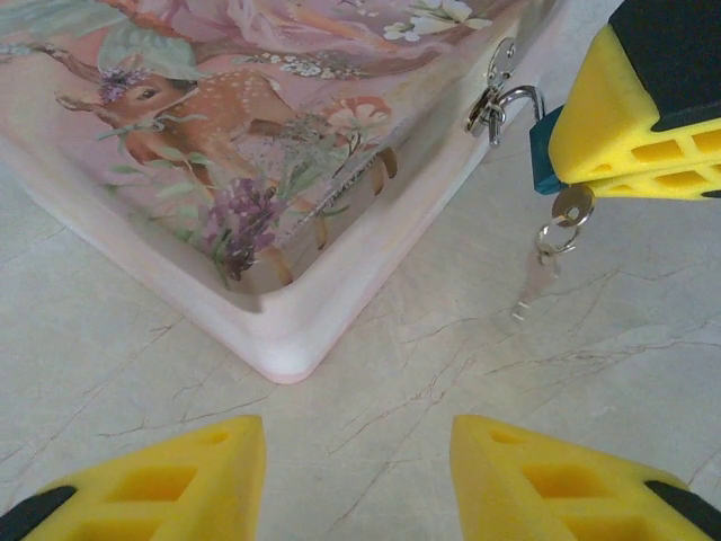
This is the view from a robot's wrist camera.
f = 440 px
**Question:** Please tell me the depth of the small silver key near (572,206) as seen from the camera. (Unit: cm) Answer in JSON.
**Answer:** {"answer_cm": 13.5}

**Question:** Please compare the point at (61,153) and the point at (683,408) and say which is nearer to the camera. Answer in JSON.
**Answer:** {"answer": "point at (61,153)"}

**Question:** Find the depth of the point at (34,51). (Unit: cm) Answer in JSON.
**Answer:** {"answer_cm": 13.9}

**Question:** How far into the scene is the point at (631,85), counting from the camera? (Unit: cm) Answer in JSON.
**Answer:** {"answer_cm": 10.4}

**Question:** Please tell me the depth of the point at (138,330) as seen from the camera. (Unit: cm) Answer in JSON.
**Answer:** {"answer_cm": 17.9}

